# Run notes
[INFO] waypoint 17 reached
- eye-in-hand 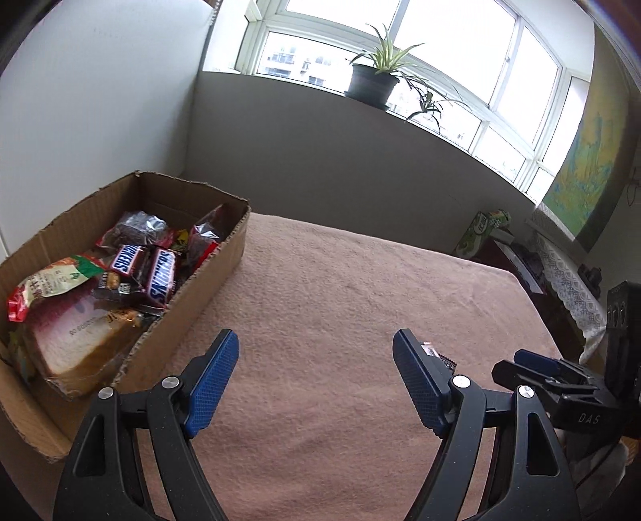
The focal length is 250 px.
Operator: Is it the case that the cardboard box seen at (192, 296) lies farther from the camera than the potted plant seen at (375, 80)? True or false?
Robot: false
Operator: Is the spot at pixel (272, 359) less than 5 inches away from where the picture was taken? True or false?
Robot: false
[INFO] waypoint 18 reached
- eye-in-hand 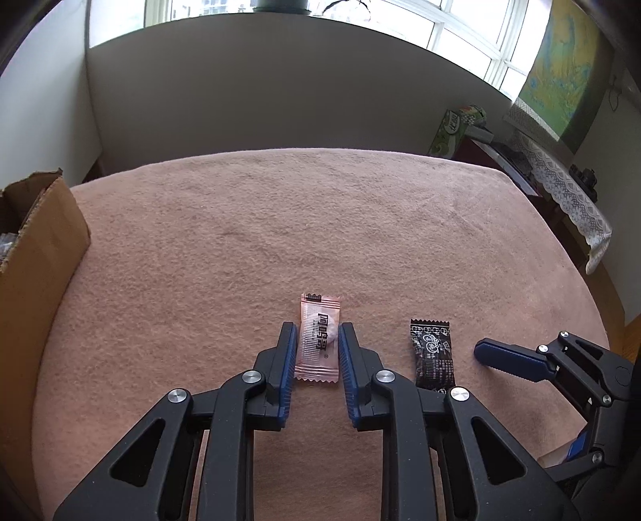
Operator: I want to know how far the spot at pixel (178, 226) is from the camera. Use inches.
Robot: 6.1
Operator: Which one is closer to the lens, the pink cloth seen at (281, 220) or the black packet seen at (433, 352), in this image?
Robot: black packet
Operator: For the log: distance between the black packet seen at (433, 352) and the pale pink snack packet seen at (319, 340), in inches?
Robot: 2.6
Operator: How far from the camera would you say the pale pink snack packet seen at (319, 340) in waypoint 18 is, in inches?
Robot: 4.8
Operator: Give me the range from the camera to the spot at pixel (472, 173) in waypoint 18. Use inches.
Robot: 11.9
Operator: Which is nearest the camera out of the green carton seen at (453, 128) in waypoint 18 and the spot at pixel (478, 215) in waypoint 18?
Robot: spot at pixel (478, 215) in waypoint 18
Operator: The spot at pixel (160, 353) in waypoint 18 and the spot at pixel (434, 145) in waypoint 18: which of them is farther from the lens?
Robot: spot at pixel (434, 145) in waypoint 18
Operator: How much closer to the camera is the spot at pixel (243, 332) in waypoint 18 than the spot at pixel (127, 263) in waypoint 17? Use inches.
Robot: 0.9
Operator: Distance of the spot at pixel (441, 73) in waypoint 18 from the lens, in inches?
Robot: 21.3
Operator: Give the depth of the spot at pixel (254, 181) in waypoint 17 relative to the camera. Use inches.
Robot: 27.9
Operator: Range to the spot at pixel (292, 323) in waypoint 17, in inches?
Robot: 8.4
